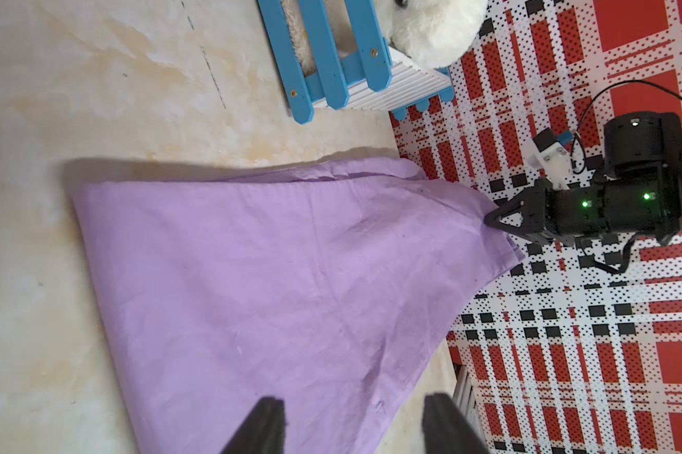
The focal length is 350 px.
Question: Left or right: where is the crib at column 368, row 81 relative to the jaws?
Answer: Right

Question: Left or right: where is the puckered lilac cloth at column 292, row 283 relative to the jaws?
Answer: Left

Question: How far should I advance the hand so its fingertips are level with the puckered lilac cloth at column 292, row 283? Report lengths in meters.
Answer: 0.160 meters

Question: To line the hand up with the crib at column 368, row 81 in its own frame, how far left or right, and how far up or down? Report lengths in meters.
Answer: 0.015 meters right and 0.053 meters up

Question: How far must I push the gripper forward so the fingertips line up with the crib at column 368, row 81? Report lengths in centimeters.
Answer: 24.1 centimeters

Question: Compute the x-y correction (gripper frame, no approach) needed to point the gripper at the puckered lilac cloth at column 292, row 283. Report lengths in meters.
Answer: 0.045 meters left and 0.078 meters down

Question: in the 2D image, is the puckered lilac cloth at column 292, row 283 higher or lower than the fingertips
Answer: Higher

